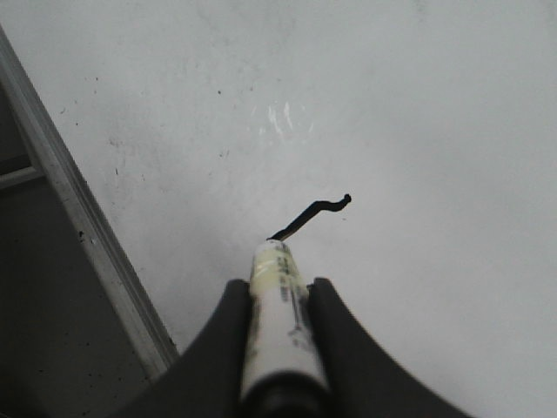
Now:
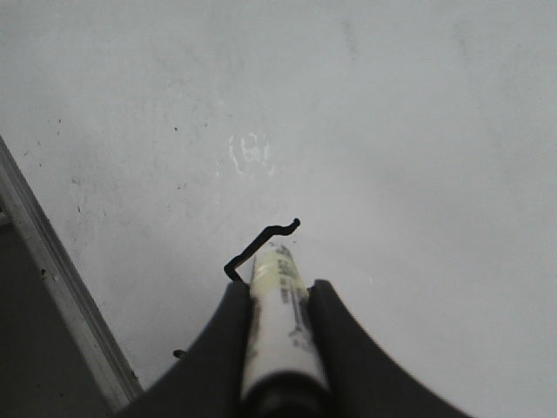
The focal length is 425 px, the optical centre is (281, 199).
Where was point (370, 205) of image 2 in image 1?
[430, 183]
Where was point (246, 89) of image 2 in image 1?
[297, 51]
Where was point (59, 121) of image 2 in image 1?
[96, 79]
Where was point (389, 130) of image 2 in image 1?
[457, 102]
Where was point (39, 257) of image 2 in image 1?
[77, 218]
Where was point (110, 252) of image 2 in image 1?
[148, 218]
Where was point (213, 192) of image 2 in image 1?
[257, 161]
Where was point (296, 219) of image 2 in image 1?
[347, 195]
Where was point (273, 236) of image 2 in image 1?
[321, 211]
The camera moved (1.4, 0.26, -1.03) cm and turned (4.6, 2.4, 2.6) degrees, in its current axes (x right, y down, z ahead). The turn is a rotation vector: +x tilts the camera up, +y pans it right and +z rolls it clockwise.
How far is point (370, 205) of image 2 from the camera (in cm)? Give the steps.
In image 1: (430, 183)
Lens distortion: small
Corrected for the turn = (430, 183) rotated by (-4.6, -2.4, -2.6) degrees = (410, 211)
Shift in x = 410 - 370 = 40 px
Pixels from centre = 410 - 281 = 129 px
Depth = (focal length * move right - pixels from centre * move ahead) / shift = (425 * 1.4 - 129 * (-1.03)) / 40 = (595 - (-132.87)) / 40 = 727.87 / 40 = 18.2 cm
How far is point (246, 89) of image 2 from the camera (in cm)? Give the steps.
In image 1: (297, 51)
Lens distortion: small
Corrected for the turn = (297, 51) rotated by (-4.6, -2.4, -2.6) degrees = (273, 88)
Shift in x = 273 - 246 = 27 px
Pixels from centre = 273 - 281 = -8 px
Depth = (focal length * move right - pixels from centre * move ahead) / shift = (425 * 1.4 - (-8) * (-1.03)) / 27 = (595 - 8.24) / 27 = 586.76 / 27 = 21.7 cm
